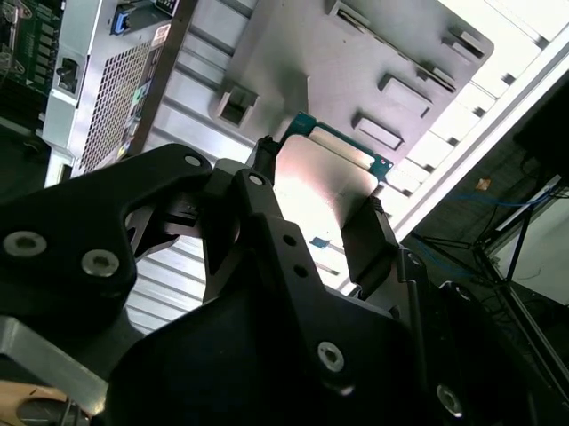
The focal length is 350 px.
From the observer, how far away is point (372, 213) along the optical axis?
0.16m

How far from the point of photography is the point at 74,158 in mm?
249

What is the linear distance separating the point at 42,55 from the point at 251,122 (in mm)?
211

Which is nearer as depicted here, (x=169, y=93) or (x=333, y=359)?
(x=333, y=359)

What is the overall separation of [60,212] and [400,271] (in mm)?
95

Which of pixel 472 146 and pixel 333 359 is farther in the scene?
pixel 472 146

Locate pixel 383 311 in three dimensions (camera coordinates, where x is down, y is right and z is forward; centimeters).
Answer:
(2.7, 2.7, 9.4)

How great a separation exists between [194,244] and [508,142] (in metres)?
1.21

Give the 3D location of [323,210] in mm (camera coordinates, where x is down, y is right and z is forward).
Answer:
(0, 19, 166)

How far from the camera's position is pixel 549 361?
102.0cm

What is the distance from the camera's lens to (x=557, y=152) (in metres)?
1.09

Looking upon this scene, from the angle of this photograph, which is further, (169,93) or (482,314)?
(169,93)

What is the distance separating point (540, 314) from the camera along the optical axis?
5.495 feet

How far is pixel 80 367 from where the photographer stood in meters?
0.06

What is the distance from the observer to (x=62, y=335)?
0.06m

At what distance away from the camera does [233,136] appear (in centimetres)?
40.2

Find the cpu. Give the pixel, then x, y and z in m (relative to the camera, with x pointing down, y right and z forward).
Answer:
(316, 186), at (-0.011, 0.015, 0.162)

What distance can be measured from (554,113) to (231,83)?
48.23 inches
